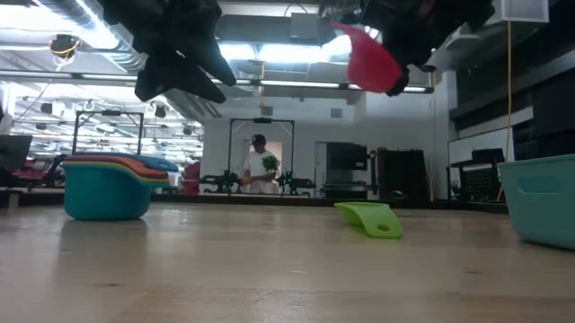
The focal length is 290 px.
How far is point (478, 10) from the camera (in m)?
0.397
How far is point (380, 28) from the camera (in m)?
0.409
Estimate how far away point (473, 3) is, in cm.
38.1
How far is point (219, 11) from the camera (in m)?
0.352
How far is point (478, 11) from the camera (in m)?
0.397
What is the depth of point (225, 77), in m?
0.300
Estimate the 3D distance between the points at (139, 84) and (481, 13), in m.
0.450
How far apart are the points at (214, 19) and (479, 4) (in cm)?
34.7
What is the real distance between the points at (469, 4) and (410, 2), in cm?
8.3
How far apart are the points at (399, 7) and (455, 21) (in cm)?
7.0
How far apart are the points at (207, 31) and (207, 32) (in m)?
0.001
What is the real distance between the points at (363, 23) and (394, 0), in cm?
5.3
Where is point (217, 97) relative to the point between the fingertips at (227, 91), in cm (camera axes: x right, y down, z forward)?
-1.2, 0.4, 0.6
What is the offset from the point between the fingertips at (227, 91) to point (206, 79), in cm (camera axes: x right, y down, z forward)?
-2.7, -1.7, 1.3
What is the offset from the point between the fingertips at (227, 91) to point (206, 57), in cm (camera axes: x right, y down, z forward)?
-1.5, -2.7, -2.9
